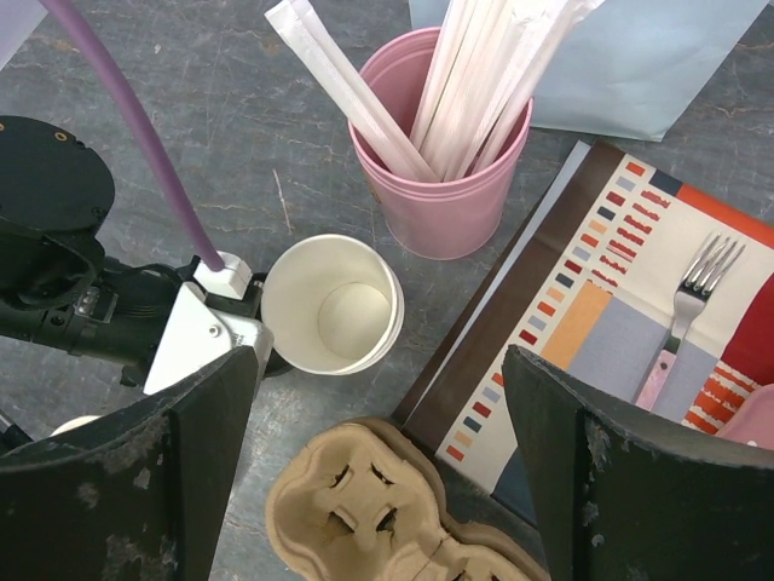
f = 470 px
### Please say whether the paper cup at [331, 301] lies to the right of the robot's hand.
No.

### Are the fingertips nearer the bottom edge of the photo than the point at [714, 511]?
No.

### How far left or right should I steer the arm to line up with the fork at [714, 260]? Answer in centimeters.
26.9 centimeters to the right, roughly.

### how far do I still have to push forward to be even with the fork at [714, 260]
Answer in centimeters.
The fork at [714, 260] is 18.1 centimeters ahead.

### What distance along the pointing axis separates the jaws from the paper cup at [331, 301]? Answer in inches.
6.3 inches in the pointing direction.

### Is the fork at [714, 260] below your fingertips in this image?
No.

